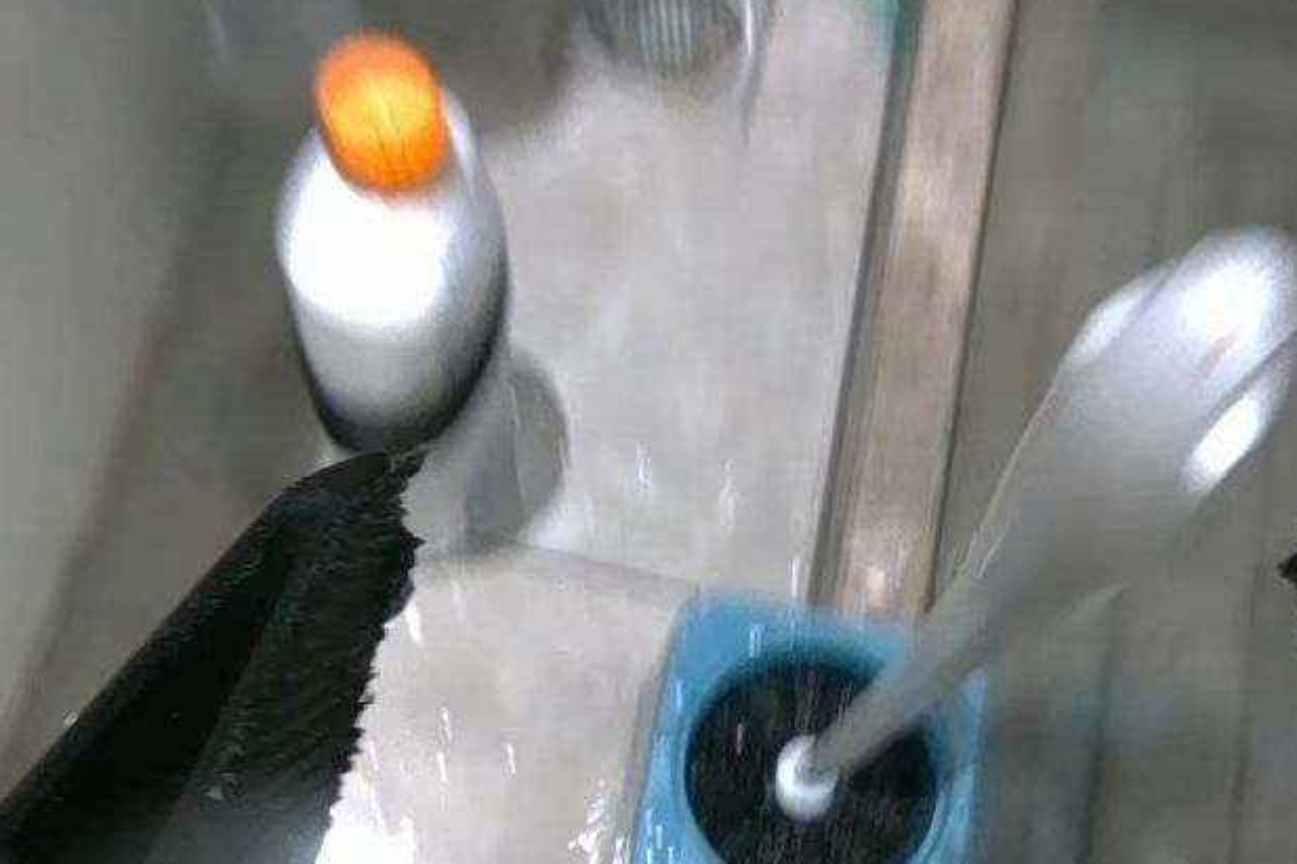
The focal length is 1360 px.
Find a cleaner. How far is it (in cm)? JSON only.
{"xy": [387, 200], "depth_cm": 35.5}
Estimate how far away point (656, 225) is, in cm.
67.5
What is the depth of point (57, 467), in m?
0.52
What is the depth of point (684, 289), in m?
0.67
